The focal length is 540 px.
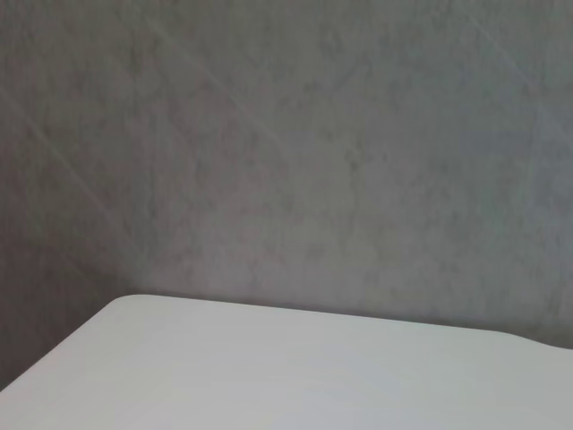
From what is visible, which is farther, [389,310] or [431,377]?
[389,310]

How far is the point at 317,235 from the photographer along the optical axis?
0.53 m

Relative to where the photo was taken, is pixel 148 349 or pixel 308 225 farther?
pixel 308 225

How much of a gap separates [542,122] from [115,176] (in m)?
0.39

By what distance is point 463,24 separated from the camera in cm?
46.3

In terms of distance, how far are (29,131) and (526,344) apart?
506mm

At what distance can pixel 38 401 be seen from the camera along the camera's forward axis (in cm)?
36.3

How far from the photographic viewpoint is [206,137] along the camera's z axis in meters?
0.52

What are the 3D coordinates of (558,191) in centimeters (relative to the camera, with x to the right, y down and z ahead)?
(24.5, -2.3, 48.6)

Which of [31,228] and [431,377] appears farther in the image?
[31,228]

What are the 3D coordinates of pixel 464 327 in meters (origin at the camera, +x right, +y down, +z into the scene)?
(0.177, 0.106, 0.529)

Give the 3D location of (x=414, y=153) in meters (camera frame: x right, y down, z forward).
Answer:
(0.121, -0.058, 0.494)

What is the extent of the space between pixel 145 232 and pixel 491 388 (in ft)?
1.12

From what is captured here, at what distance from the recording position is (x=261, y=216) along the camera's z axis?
0.53 m

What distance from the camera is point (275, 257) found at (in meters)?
0.54

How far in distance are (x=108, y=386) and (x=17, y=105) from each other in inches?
11.96

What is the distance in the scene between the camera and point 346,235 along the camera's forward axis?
52.2cm

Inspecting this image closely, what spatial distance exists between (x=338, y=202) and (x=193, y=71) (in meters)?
0.18

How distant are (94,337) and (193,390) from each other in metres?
0.12

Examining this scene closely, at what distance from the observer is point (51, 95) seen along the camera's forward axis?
52.8 centimetres

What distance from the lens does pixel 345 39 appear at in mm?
478
